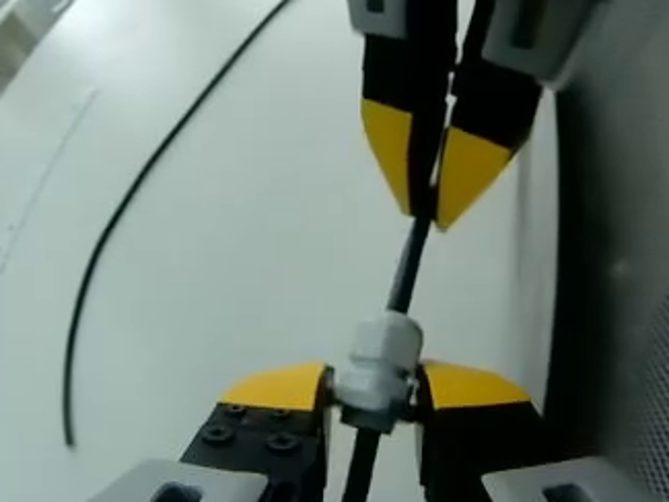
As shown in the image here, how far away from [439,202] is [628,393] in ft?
0.445

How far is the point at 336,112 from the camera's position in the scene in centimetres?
31.2

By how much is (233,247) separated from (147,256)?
0.087 meters

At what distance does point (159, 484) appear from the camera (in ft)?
0.199

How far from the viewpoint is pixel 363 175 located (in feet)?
0.913

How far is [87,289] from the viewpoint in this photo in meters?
0.342

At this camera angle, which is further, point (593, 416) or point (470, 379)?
point (593, 416)

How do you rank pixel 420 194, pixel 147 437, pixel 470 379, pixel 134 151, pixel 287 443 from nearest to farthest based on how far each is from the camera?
pixel 287 443 < pixel 470 379 < pixel 420 194 < pixel 147 437 < pixel 134 151

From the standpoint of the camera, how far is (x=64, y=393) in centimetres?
30.3

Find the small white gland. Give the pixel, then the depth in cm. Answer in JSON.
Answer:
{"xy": [379, 352], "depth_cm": 10.7}

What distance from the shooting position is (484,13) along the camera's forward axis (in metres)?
0.100

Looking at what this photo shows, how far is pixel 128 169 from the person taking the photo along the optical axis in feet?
1.289

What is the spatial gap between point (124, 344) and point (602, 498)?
1.043ft

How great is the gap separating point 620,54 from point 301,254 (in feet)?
0.750

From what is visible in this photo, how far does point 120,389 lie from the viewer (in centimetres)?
28.2

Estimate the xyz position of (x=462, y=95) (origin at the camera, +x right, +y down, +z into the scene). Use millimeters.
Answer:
(36, -44, 115)

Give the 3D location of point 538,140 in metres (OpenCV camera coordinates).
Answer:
(0.123, -0.063, 0.236)

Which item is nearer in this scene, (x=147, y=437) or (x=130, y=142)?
(x=147, y=437)
